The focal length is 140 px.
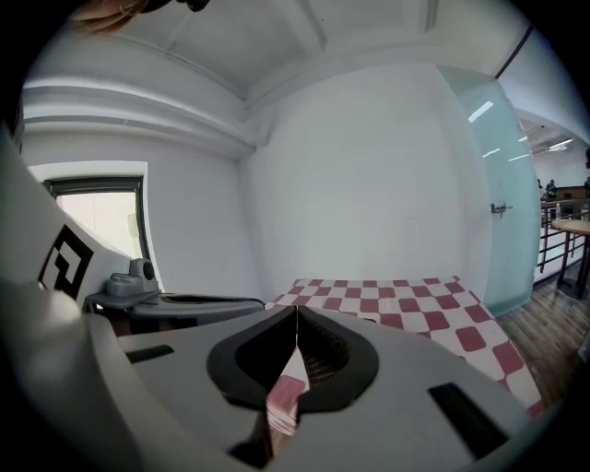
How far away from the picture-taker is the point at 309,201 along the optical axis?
124.0 cm

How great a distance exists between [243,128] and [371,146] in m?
1.16

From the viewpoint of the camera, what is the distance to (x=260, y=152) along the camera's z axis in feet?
4.56

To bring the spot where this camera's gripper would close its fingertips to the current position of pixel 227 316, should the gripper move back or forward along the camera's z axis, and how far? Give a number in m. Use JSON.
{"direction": "back", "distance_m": 0.019}

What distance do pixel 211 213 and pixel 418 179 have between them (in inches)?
71.34

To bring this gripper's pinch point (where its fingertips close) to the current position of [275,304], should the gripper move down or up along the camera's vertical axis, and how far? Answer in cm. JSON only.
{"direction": "down", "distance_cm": 24.2}

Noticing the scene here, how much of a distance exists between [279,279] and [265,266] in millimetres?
236

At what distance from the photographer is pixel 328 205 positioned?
1168 millimetres

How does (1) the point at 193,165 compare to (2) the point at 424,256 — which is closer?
(2) the point at 424,256

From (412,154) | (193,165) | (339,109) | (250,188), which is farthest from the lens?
(250,188)

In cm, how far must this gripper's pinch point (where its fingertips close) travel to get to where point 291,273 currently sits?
138.5

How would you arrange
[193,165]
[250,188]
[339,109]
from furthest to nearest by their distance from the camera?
[250,188] → [193,165] → [339,109]

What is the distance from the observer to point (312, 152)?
114.5 centimetres

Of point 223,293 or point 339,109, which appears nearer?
point 339,109

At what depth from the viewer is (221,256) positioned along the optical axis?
1285 millimetres

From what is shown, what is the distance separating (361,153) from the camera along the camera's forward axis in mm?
971

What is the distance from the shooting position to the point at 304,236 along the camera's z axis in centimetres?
131.7

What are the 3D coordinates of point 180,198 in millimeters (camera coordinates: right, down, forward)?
(-986, -321, 955)

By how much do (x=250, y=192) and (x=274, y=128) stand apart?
2.486 ft

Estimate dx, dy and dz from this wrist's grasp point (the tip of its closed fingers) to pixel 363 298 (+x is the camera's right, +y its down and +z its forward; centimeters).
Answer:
(26.5, 18.6, 37.7)

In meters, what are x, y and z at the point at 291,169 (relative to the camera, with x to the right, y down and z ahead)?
(-0.048, -0.647, 1.259)

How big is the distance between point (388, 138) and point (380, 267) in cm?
105.7

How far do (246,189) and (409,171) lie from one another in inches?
64.05

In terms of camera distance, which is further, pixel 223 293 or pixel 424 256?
pixel 223 293

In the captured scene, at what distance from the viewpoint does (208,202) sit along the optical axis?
47.55 inches

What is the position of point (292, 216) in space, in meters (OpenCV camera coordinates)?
(-0.040, -0.198, 1.338)

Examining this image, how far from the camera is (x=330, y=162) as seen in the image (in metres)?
1.10
